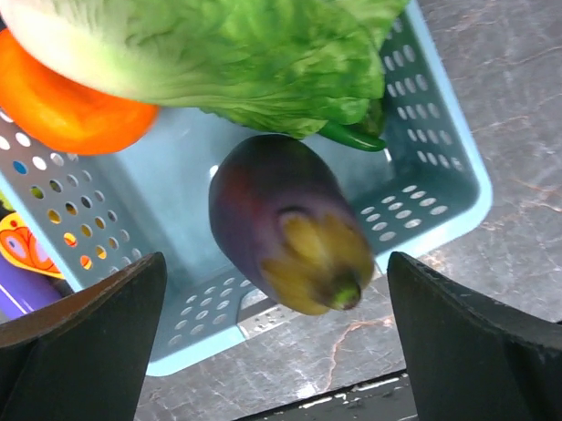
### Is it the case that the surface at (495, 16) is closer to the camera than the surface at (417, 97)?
no

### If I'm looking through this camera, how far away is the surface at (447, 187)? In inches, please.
Roughly 8.4 inches from the viewpoint.

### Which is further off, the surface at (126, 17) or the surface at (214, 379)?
Farther: the surface at (214, 379)

